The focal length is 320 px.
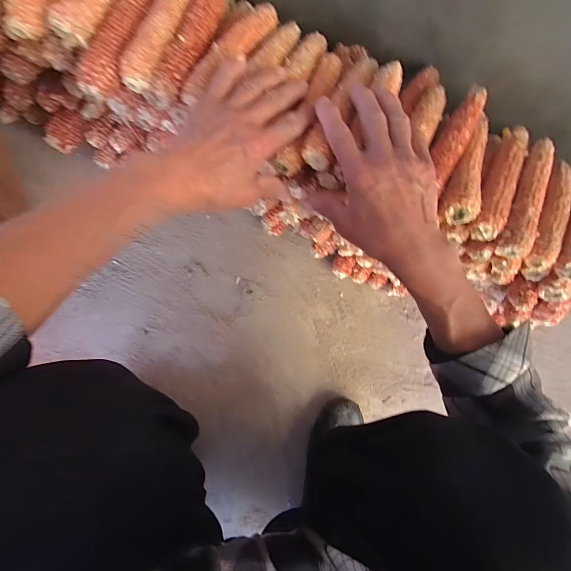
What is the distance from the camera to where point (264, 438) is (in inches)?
19.99

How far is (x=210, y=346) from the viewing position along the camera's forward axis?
501 millimetres

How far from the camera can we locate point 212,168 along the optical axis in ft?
0.841

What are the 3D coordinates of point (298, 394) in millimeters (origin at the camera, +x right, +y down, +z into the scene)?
(20, 173, 511)

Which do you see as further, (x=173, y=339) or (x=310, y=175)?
(x=173, y=339)

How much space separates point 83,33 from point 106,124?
16.6 cm

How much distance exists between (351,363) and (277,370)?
0.392ft

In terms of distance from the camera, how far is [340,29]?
1.221 ft

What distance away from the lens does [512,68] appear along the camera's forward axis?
12.60 inches

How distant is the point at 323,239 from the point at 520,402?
11.22 inches

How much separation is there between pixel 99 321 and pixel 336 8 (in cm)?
50.2

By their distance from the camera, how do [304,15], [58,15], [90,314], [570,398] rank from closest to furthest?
[58,15] → [304,15] → [90,314] → [570,398]

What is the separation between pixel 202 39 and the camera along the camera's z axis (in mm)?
305

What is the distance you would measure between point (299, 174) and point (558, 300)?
0.313 m

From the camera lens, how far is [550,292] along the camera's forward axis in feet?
1.082

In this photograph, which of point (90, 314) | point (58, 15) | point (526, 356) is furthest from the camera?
point (90, 314)

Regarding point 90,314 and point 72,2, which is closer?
point 72,2

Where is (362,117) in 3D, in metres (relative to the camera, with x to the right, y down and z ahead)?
(0.066, -0.144, 0.274)

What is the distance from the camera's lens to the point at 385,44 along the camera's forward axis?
0.364m

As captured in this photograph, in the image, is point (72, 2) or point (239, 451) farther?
point (239, 451)

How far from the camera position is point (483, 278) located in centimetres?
37.5

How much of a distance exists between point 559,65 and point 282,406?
0.526 meters

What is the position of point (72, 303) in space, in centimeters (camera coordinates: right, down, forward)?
(-30.4, 2.5, 47.3)
